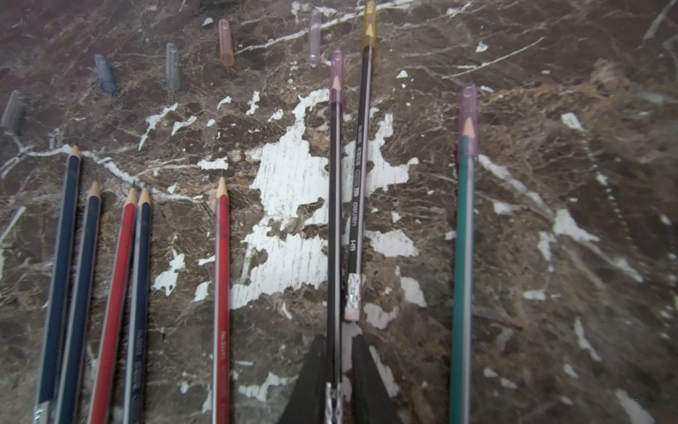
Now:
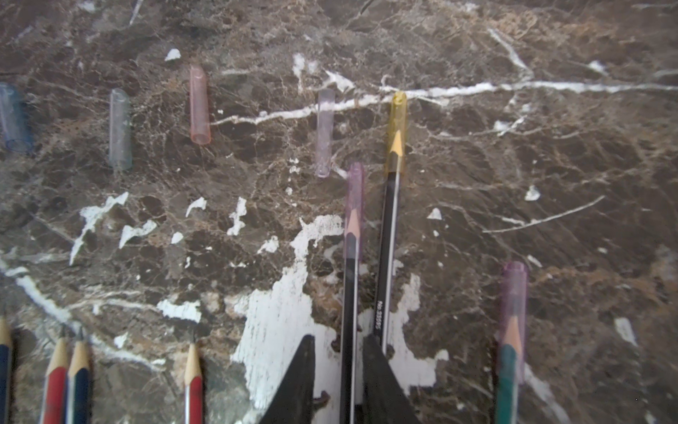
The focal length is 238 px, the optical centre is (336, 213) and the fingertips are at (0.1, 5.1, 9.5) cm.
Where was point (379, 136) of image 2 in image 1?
[356, 36]
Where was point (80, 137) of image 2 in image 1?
[146, 78]
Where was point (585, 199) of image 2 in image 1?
[528, 42]
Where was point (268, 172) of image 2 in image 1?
[274, 73]
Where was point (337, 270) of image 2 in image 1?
[327, 121]
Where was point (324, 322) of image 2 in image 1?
[318, 154]
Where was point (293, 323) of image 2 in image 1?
[295, 159]
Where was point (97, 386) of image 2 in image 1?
[156, 218]
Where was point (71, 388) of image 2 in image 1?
[139, 212]
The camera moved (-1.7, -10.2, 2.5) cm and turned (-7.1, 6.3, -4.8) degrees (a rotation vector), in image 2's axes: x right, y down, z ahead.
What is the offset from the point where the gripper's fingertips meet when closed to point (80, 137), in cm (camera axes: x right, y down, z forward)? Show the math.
In image 1: (146, 78)
Lens distortion: small
Corrected for the turn = (146, 78) rotated by (7.1, -6.3, 4.8) degrees = (93, -3)
Disparity in y = -3 - 137 = -140 px
Pixels from centre = -3 - 213 = -216 px
Depth = (focal length * move down - pixels from centre * move ahead) / disparity = (238 * (-10.2) - (-216) * 2.5) / (-140) = (-2427.6 - (-540)) / (-140) = -1887.6 / (-140) = 13.5 cm
Right of the camera: about -14.6 cm
Down from the camera: about -4.0 cm
Offset = (right, down, depth) - fingertips = (-14.6, -4.0, 13.5) - (0.1, 5.1, 9.5) = (-14.7, -9.1, 4.0) cm
Would the fingertips close on that exact spot? no
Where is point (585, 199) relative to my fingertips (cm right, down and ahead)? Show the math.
In image 1: (528, 42)
Lens distortion: small
Corrected for the turn = (528, 42) rotated by (7.1, -6.3, 4.8) degrees = (518, 27)
Disparity in y = 27 - 199 = -172 px
Pixels from centre = 27 - 213 = -186 px
Depth = (focal length * move down - pixels from centre * move ahead) / disparity = (238 * (-10.2) - (-186) * 2.5) / (-172) = (-2427.6 - (-465)) / (-172) = -1962.6 / (-172) = 11.4 cm
Right of the camera = (x - centre x) * depth / focal length = (585 - 336) * 11.4 / 238 = 11.9 cm
Down from the camera = (y - centre y) * depth / focal length = (199 - 213) * 11.4 / 238 = -0.7 cm
Offset = (right, down, depth) - fingertips = (11.9, -0.7, 11.4) - (0.1, 5.1, 9.5) = (11.8, -5.8, 1.9) cm
Would the fingertips close on that exact spot? no
